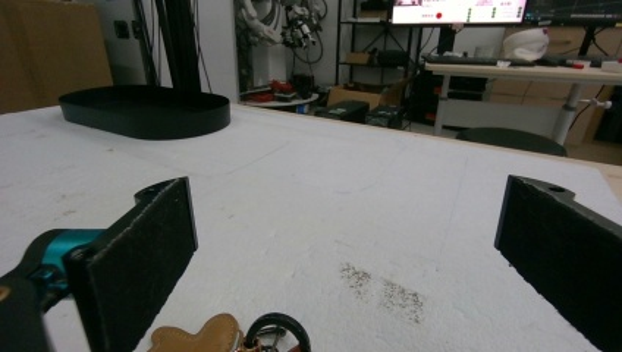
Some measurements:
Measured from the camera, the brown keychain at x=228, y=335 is 14.5 centimetres away.
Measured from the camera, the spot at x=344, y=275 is 18.9 centimetres away.
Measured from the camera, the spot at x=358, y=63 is 321.3 centimetres away.
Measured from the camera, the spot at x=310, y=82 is 352.5 centimetres away.
